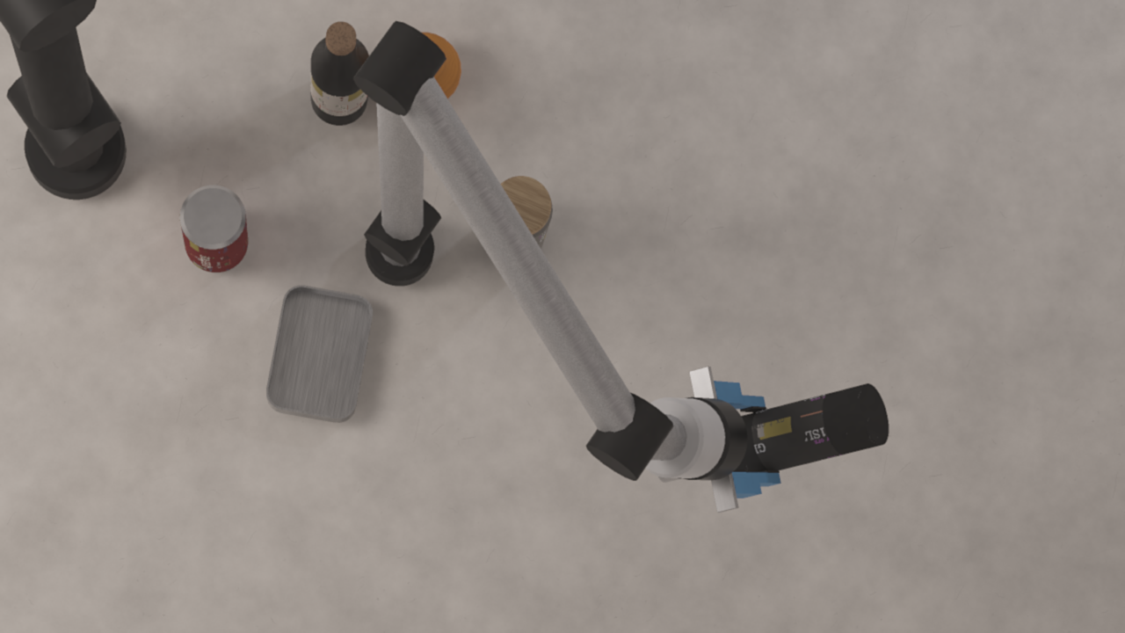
From the camera, how far is the bottle at pixel (337, 76) (feet)? Answer in JSON. -> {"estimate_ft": 10.3}
Where along the depth axis is the surface at (47, 120), counting from the camera (feet)? Answer in JSON. -> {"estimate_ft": 9.9}
What's the depth to the can at pixel (214, 229) (feet)? Answer in JSON. -> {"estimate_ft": 10.3}
Is it more than 20 feet from the camera to the tray at pixel (319, 353)? Answer in JSON. -> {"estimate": false}
Which is at a greater distance from the camera, the surface at (627, 454) or the surface at (442, 82)? Answer in JSON. -> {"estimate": "surface at (442, 82)"}
What is the depth value of the surface at (1031, 112) (feet)? Answer in JSON. -> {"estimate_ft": 11.0}
How far does the can at pixel (214, 229) sit from the bottle at pixel (337, 76) (feet)? Answer in JSON. -> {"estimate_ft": 0.6}
